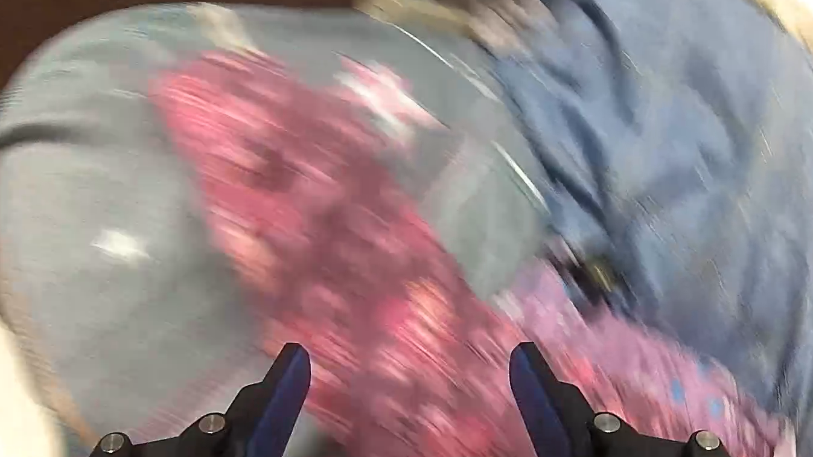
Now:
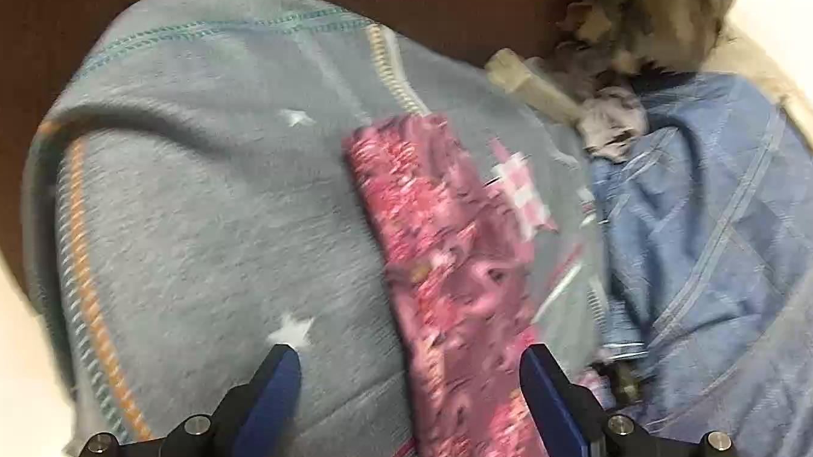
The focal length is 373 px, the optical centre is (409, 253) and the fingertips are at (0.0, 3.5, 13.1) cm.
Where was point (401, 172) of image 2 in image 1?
[198, 104]
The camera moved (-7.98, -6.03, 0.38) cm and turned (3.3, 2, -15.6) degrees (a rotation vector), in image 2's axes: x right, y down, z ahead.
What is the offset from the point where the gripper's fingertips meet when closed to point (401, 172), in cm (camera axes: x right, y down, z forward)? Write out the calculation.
Match in image 1: (198, 104)
Lens distortion: too large to triangulate
Depth ≈ 15.1 cm
Right of the camera = (x - centre x) × depth / focal length = (401 - 409) × 15.1 / 373 = -0.3 cm
Down from the camera = (y - centre y) × depth / focal length = (172 - 253) × 15.1 / 373 = -3.3 cm
From the fingertips = (right, down, depth) - fingertips = (-0.3, -3.3, 15.1) - (0.0, 3.5, 13.1) = (-0.3, -6.8, 2.0) cm
Between the fingers? no
